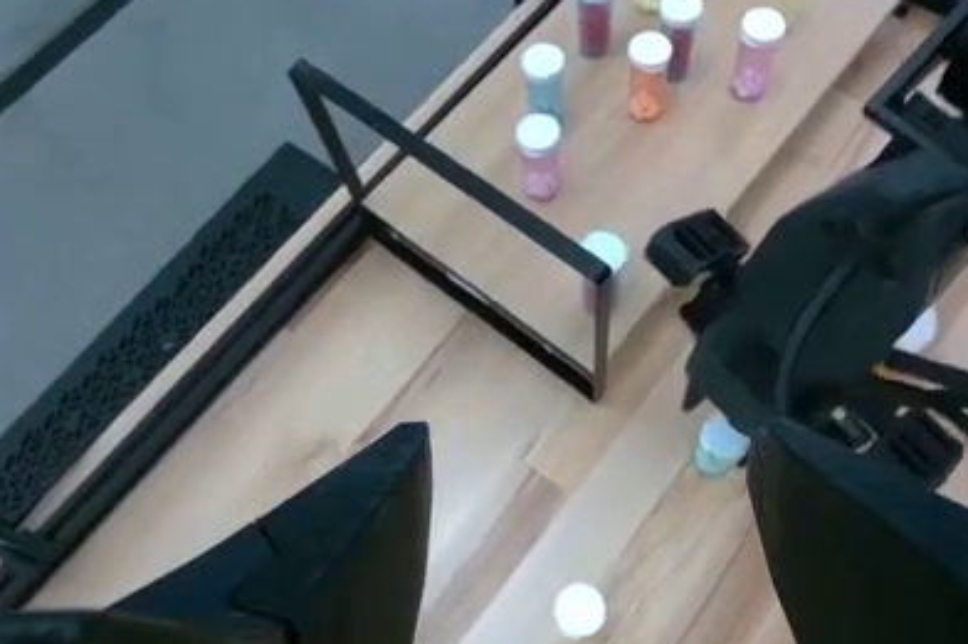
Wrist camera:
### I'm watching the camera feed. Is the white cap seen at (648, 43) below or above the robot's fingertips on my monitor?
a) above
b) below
a

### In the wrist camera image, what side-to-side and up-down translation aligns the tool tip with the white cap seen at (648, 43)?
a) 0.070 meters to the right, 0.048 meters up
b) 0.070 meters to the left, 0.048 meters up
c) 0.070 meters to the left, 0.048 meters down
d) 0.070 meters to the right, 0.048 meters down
a

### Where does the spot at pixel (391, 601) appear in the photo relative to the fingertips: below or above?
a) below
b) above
a

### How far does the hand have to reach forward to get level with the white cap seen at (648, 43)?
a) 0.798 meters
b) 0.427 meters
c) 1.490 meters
b

